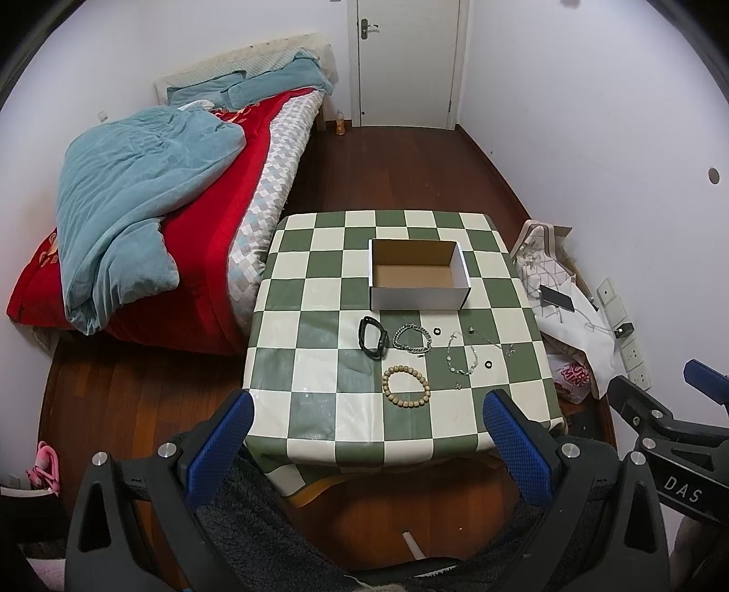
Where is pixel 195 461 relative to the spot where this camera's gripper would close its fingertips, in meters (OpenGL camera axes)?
(-0.050, -0.010, 0.068)

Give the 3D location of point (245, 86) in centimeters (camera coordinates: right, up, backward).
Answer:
(-85.7, 157.0, -136.7)

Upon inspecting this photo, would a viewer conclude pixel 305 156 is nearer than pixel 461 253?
No

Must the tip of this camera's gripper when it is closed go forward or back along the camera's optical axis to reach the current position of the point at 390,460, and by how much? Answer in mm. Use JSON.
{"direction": "forward", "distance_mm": 246}

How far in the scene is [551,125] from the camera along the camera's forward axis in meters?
0.873

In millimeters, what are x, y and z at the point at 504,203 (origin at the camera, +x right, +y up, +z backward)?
(823, 627, -1440)

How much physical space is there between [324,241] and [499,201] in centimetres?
130.4

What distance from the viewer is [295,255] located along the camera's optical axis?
1.951 ft

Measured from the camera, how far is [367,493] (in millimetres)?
672

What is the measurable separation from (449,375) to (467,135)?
2205 millimetres

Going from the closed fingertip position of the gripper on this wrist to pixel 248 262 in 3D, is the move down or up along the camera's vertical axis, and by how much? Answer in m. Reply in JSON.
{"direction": "up", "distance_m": 0.137}

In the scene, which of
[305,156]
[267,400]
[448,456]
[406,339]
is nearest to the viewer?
[448,456]

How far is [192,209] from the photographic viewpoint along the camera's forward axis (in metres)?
0.629

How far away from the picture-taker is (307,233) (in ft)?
2.085

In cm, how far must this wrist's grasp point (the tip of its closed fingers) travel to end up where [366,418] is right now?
30.6

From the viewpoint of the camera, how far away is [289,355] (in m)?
0.465

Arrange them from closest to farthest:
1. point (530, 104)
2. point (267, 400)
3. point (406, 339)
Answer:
point (267, 400) → point (406, 339) → point (530, 104)

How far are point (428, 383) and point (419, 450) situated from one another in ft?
0.365

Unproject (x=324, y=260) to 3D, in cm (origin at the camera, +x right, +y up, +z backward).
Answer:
(-8.9, 10.2, -58.5)

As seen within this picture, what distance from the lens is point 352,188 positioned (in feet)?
4.842

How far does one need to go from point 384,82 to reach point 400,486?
2552 mm

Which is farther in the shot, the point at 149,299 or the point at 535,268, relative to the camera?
the point at 535,268

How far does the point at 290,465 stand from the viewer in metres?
0.402

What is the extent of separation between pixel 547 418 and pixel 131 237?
0.932m

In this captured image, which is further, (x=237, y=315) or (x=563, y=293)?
(x=563, y=293)

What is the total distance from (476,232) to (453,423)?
18.17 inches

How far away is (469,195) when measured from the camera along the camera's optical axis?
1.461 meters
